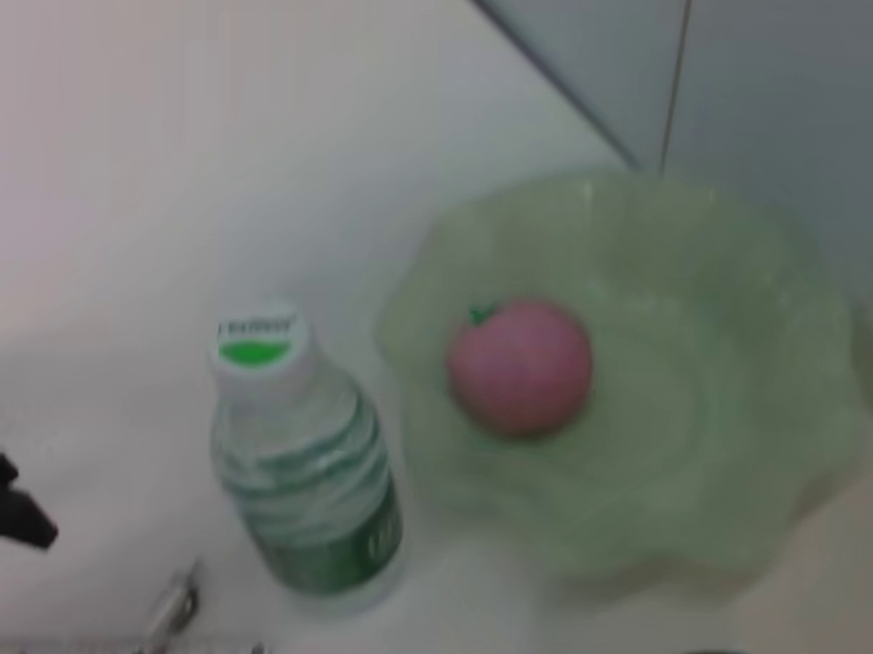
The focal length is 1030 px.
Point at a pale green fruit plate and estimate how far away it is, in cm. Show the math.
Position in the image: (723, 408)
Endpoints: (399, 378), (852, 368)
Span in the image = √((852 - 399)² + (378 - 368)²) = 453 px
True span ≈ 20.0 cm
Distance = focal length · true span / span in the image = 1030 · 20.0 / 453 = 45.5 cm
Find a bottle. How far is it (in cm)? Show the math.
Position in the image: (301, 468)
Endpoints: (219, 479), (382, 436)
Span in the image = √((382 - 219)² + (479 - 436)²) = 169 px
True span ≈ 5.7 cm
Distance = focal length · true span / span in the image = 1030 · 5.7 / 169 = 34.7 cm
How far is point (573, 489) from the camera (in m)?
0.476
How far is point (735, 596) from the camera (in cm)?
45.4
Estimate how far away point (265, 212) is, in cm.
57.0
